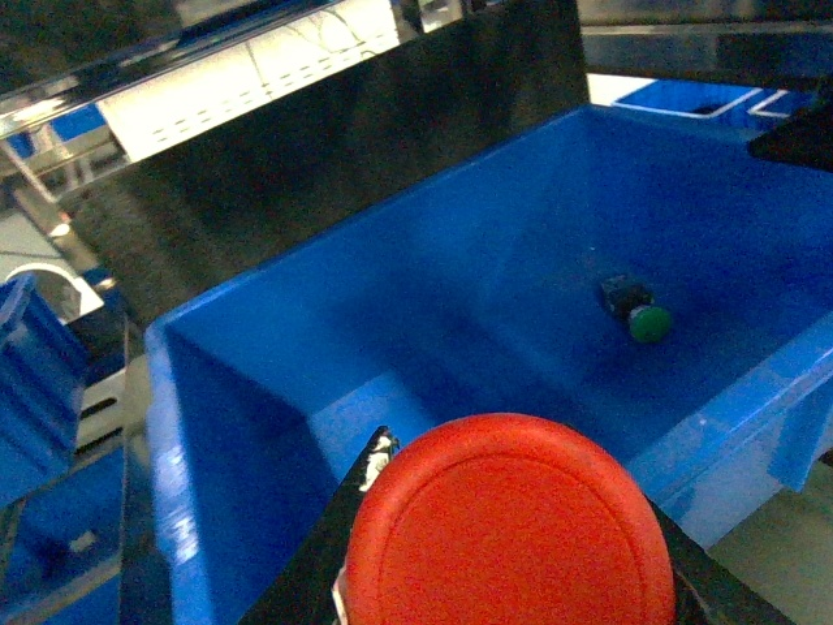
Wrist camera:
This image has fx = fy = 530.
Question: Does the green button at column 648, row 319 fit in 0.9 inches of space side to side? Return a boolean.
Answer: false

